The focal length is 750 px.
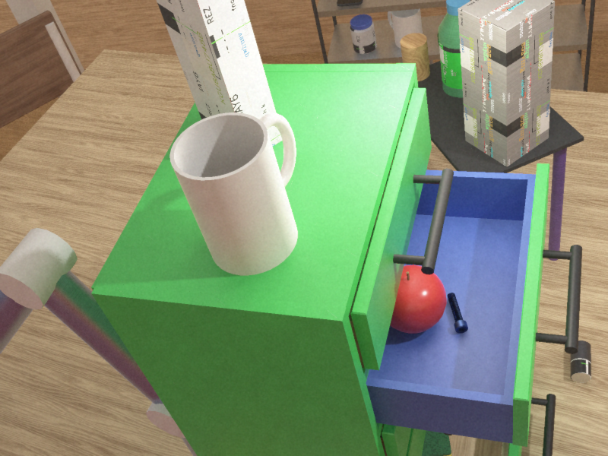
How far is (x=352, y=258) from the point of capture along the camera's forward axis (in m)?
0.57

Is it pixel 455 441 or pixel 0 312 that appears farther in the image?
pixel 455 441

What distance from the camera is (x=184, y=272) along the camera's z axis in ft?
1.97

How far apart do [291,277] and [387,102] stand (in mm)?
213

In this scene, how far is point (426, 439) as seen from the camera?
3.007ft

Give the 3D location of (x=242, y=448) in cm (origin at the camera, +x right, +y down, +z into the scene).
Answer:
(-6.3, 22.3, 76.0)

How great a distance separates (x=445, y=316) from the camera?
29.25 inches

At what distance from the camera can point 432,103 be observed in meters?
1.04

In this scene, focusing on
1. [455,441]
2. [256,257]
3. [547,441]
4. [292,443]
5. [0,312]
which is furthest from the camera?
[455,441]

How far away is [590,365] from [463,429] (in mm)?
407

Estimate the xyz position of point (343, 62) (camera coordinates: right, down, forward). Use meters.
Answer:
(0.117, -0.496, 2.253)

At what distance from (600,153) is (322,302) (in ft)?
2.87

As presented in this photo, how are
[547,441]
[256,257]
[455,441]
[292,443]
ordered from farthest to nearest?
[455,441]
[547,441]
[292,443]
[256,257]

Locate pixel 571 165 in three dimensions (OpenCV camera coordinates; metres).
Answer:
(0.447, -0.105, 1.253)

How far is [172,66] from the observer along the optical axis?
1.71 meters

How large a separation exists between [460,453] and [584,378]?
19.3 cm

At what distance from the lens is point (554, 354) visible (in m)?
1.02

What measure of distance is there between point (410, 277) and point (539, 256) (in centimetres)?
11.8

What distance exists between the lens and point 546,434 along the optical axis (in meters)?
0.89

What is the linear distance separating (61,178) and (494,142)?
928mm

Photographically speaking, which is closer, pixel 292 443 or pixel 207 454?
pixel 292 443

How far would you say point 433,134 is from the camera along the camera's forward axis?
998 millimetres
